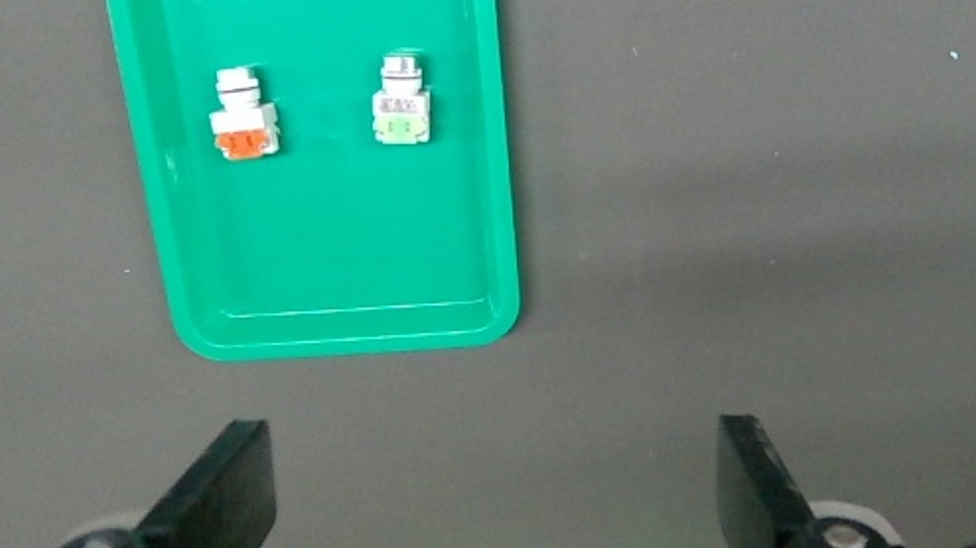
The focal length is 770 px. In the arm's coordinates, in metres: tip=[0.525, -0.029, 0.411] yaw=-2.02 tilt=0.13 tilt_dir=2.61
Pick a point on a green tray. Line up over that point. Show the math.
Green tray: pixel (346, 241)
Going straight down, the gripper lands at: (538, 144)
Offset right in the picture ≈ -0.150 m
Offset up in the picture ≈ -0.073 m
Picture right, in the arm's axes = (cos(yaw), sin(yaw)) = (cos(-2.02), sin(-2.02)) = (-0.434, -0.901)
Picture up, in the arm's axes = (-sin(yaw), cos(yaw)) = (0.901, -0.434)
Move = offset right × picture right + offset up × picture up = -0.150 × (-0.434, -0.901) + (-0.073) × (0.901, -0.434) = (-0.001, 0.167) m
New position = tip + move = (0.525, -0.029) + (-0.001, 0.167) = (0.524, 0.138) m
Length of the move = √((-0.001)² + 0.167²) = 0.167 m
Already lined up (within 0.02 m)? 0.167 ≥ 0.02, so no
